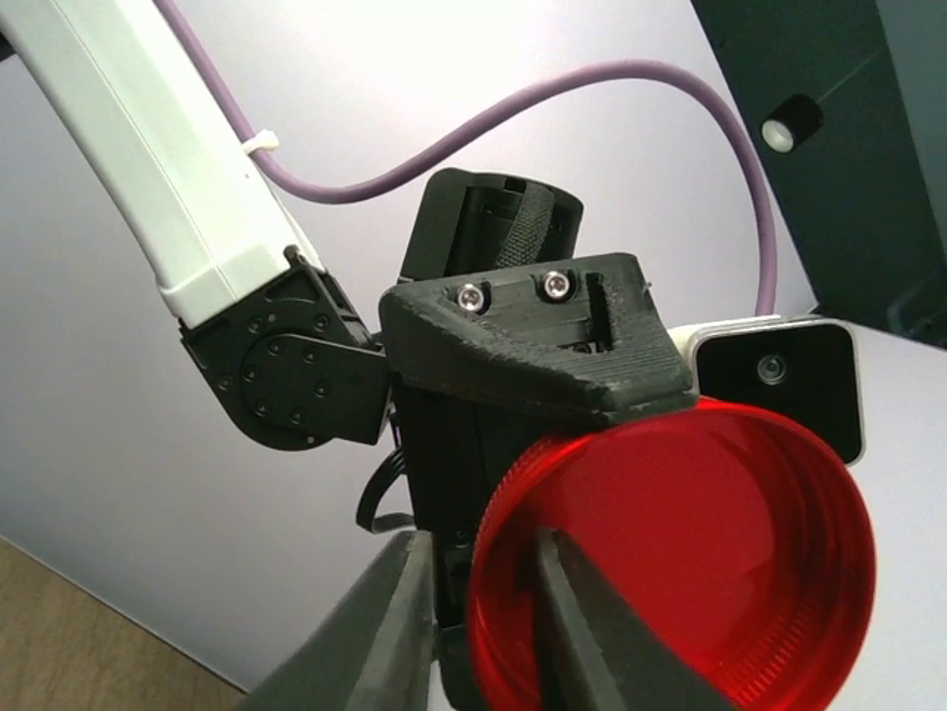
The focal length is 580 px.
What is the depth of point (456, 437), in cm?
15.4
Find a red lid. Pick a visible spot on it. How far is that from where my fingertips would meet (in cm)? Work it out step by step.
Where the fingertips would meet: at (480, 564), depth ≈ 9.5 cm
Red lid: at (718, 514), depth ≈ 9.7 cm
Forward = object depth − fingertip depth = 9.7 − 9.5 = 0.2 cm
Right of the fingertips ≈ 4.0 cm
Down from the fingertips ≈ -0.7 cm
Total distance = √(forward² + right² + down²) = √(0.2² + 4.0² + (-0.7)²) = 4.1 cm
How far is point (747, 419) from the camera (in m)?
0.091
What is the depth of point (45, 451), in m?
0.609
